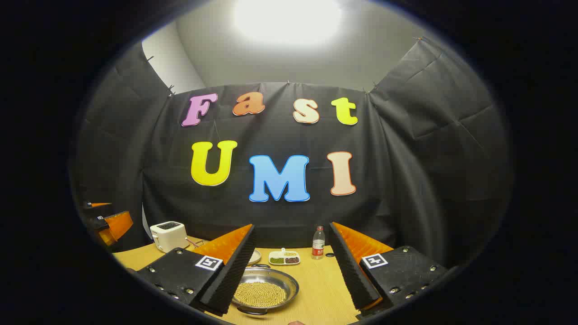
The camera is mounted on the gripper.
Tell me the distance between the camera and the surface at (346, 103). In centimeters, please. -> Approximately 103.8 centimetres
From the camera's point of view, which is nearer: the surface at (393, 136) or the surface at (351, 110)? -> The surface at (393, 136)
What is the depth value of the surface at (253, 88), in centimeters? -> Approximately 104.0 centimetres
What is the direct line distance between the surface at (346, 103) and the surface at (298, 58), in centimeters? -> Approximately 142.8 centimetres
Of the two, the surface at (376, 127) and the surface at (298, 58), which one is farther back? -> The surface at (298, 58)
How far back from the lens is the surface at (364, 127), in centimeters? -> Approximately 96.6 centimetres
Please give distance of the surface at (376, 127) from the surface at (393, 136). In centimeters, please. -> Approximately 16.8 centimetres
